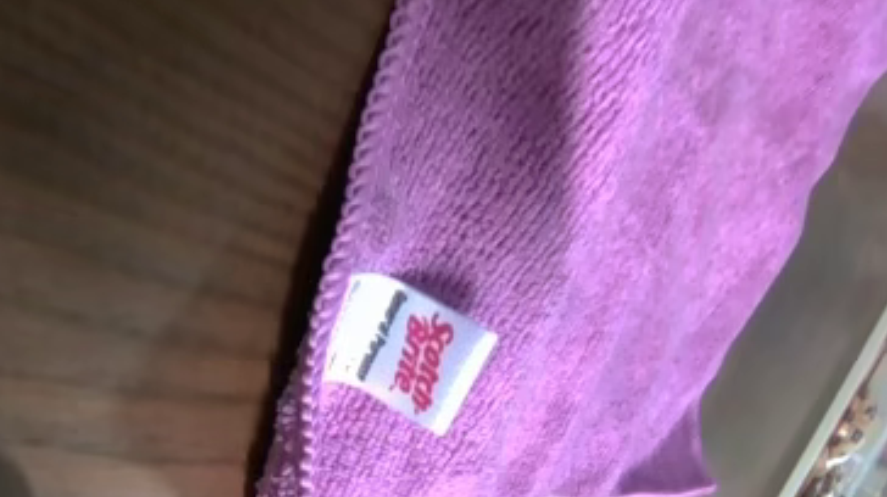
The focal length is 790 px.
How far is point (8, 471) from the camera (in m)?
0.10
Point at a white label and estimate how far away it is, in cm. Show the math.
Pixel: (408, 354)
Opposite edges: (380, 400), (429, 297)
Span in pixels = √((429 - 380)² + (400 - 297)²) = 114 px
Physical span ≈ 2.0 cm
Depth = focal length · physical span / span in pixels = 790 · 2.0 / 114 = 13.9 cm
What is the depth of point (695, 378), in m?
0.32
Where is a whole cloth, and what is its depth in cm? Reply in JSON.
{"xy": [598, 66], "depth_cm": 13.7}
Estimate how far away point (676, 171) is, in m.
0.21
